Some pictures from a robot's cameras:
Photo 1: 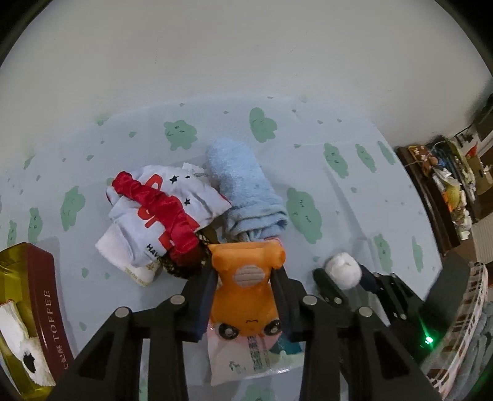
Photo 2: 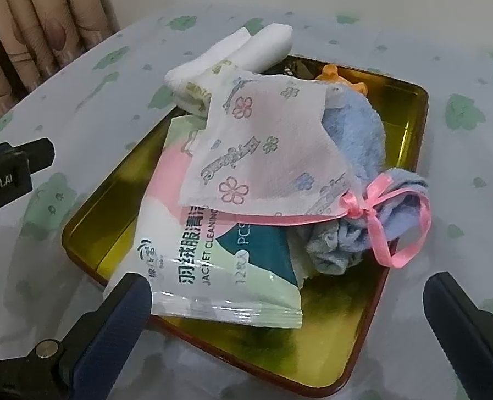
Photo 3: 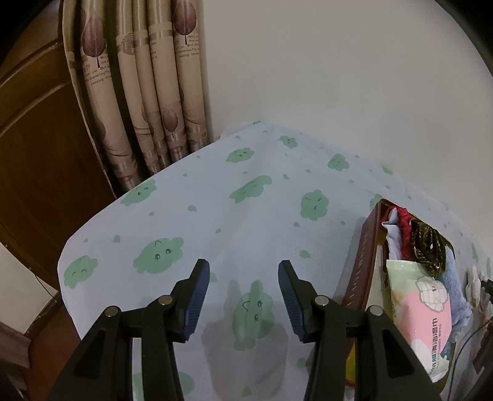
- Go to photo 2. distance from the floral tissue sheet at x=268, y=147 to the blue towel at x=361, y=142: 5.9 centimeters
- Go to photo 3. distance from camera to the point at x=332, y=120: 38.6 centimeters
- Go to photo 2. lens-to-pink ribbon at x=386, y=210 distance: 14.4 centimeters
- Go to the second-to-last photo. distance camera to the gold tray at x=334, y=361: 16.6 centimeters
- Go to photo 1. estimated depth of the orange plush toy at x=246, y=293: 10.8 centimeters
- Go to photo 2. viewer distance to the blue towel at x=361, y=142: 17.5 centimeters
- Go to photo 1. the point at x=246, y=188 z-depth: 17.1 centimeters
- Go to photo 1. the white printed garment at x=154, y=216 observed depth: 12.8 centimeters
